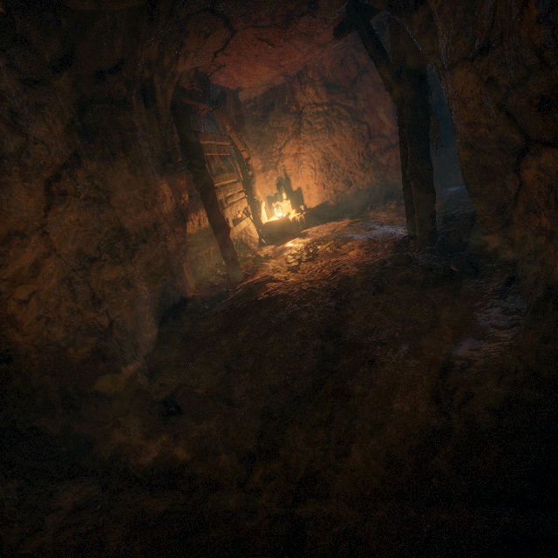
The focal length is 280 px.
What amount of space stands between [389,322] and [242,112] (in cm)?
788

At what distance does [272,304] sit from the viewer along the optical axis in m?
4.64

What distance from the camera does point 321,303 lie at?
440 cm

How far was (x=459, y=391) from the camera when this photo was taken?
233 centimetres

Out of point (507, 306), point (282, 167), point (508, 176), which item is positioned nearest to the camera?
point (507, 306)

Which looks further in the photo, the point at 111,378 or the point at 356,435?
the point at 111,378

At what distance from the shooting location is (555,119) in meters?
2.37

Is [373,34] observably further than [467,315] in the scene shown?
Yes

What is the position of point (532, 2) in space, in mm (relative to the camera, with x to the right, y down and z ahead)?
(1979, -2163, 2180)

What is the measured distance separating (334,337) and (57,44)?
16.5 ft

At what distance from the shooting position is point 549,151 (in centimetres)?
259

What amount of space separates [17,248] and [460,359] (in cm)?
454

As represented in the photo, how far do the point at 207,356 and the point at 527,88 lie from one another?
14.8 ft

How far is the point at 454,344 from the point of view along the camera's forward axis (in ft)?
9.70

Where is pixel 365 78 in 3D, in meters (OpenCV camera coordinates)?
(2.63, -6.09, 8.46)

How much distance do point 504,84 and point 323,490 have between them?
407cm

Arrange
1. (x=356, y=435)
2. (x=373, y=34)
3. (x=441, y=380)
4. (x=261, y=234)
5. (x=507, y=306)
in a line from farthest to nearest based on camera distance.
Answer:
(x=261, y=234) → (x=373, y=34) → (x=507, y=306) → (x=441, y=380) → (x=356, y=435)

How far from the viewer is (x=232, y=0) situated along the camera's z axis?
13.5ft

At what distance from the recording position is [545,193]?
9.07 ft

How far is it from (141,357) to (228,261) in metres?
2.90

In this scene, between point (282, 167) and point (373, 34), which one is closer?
point (373, 34)

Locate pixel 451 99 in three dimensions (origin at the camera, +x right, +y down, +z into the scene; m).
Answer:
(2.31, -2.41, 3.75)

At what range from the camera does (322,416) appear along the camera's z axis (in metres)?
2.55
